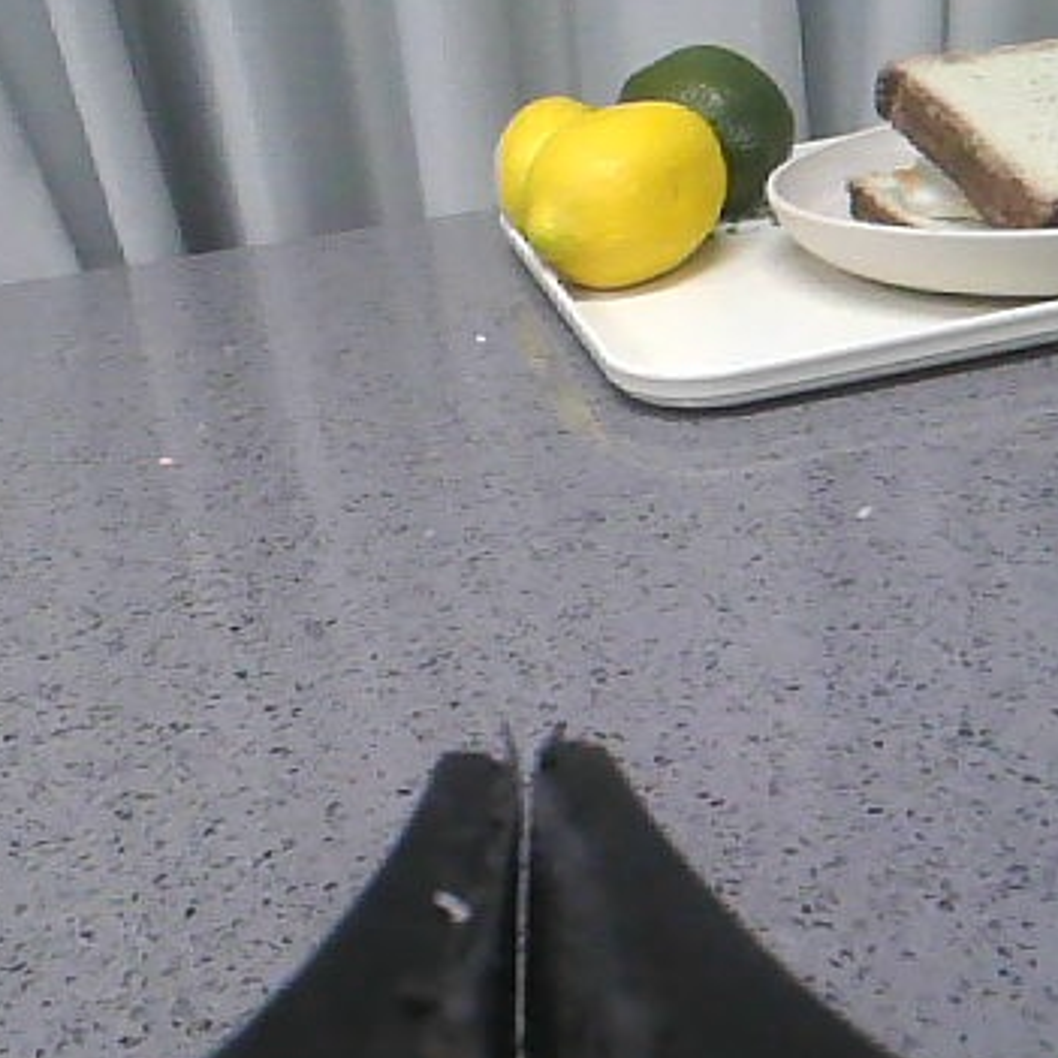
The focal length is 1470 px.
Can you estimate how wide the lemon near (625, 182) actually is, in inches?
Something like 2.8 in.

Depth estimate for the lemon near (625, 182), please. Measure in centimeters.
Close to 50.7 cm.

